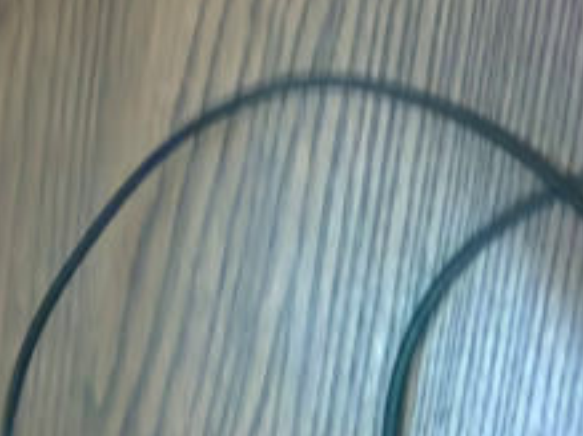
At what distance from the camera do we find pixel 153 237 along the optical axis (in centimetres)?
29.7

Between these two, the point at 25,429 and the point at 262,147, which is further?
the point at 25,429

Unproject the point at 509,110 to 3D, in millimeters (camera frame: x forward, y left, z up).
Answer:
(256, -58, 30)

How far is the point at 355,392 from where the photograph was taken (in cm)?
27.3

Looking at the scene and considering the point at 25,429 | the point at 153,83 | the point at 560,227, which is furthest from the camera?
the point at 25,429

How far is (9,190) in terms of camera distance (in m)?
0.319

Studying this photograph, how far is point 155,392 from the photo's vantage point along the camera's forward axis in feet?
0.977

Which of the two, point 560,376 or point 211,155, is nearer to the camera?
point 560,376

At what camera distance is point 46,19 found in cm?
31.1

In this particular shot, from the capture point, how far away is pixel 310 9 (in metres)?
0.276

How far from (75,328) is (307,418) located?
0.091 metres

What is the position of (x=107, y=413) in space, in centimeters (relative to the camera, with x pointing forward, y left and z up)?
(30.5, 6.6, -7.0)

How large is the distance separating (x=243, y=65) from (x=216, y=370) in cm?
10.1

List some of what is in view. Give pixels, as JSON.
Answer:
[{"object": "cord", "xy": [25, 352]}]

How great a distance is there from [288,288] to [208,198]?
4.0 cm

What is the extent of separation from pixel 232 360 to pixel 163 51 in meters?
0.107

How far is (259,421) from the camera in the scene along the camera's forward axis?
0.932 ft

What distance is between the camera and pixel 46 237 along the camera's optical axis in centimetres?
31.3
